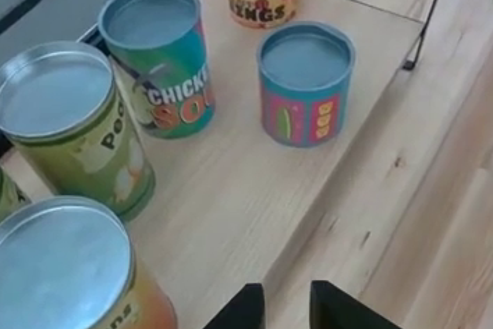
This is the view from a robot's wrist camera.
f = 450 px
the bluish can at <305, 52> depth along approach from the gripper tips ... 22.7 centimetres.
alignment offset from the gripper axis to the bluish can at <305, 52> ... Right by 3.1 centimetres; up by 6.0 centimetres.
